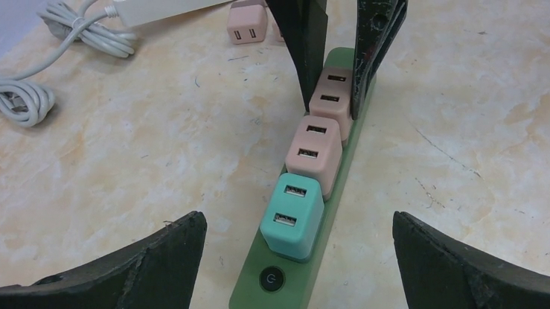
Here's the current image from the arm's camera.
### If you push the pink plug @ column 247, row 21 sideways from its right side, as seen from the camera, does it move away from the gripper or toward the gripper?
Away from the gripper.

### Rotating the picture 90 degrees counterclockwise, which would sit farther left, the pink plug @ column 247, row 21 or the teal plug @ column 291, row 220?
The pink plug.

